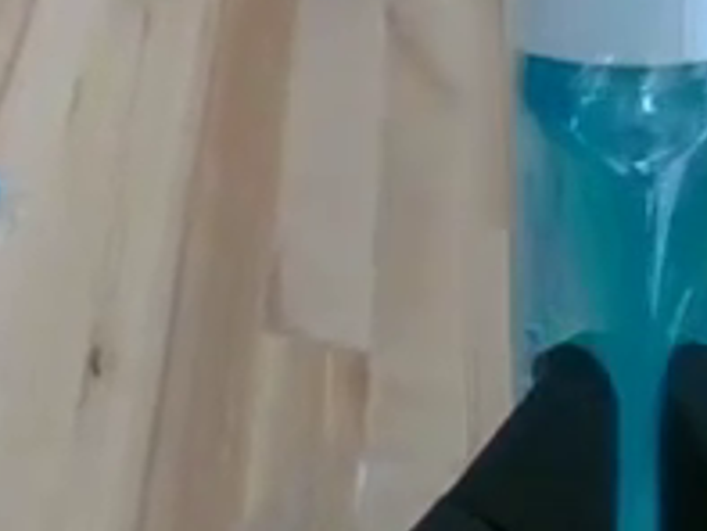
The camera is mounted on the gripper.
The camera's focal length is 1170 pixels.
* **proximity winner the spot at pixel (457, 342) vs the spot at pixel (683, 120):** the spot at pixel (683, 120)
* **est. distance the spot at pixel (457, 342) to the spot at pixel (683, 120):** 15.5 inches
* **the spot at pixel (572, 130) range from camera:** 4.1 inches
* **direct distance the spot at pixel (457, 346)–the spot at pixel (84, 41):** 8.0 inches
